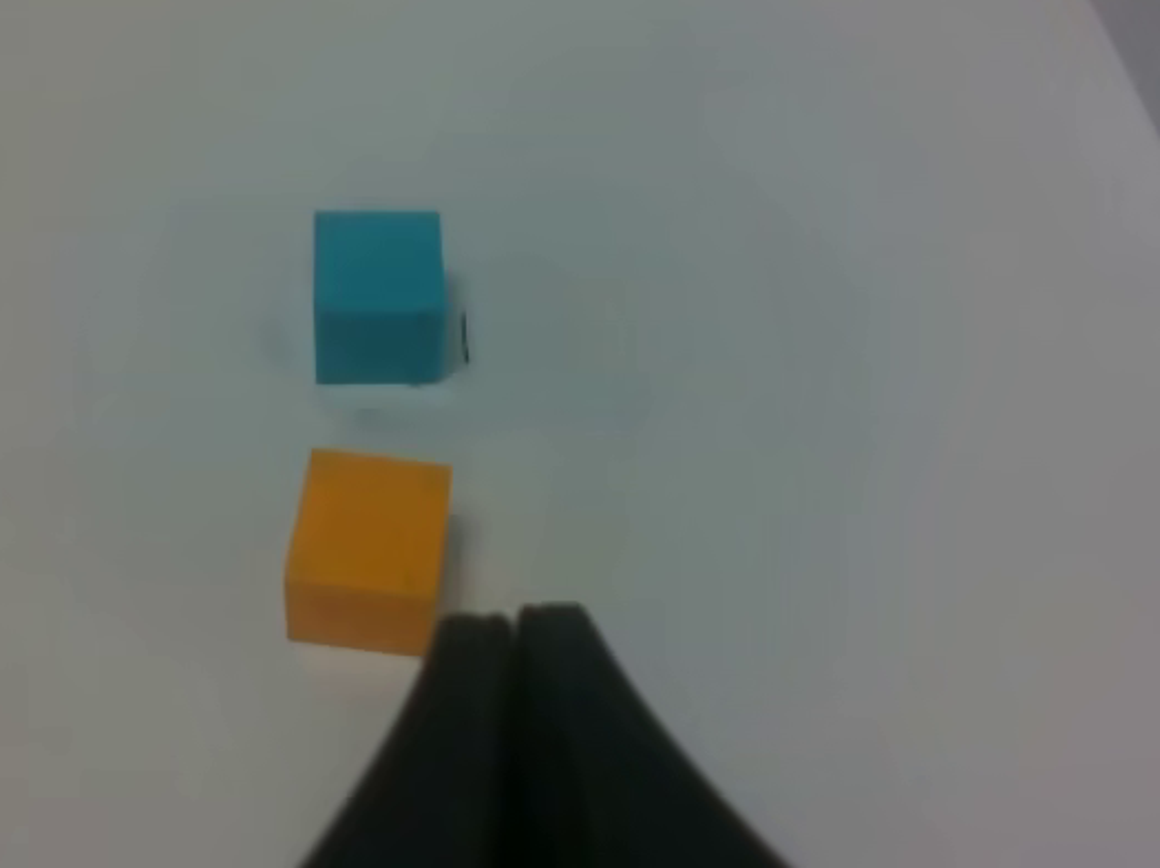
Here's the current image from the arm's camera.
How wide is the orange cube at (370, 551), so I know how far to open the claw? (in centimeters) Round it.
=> Around 4 centimeters.
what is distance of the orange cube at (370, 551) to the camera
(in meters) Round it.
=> Around 0.35 meters.
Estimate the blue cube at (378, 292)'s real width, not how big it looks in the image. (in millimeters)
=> Around 40 millimeters.
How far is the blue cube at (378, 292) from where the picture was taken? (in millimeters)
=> Around 408 millimeters.
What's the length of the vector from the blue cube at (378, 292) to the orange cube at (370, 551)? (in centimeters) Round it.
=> Around 9 centimeters.
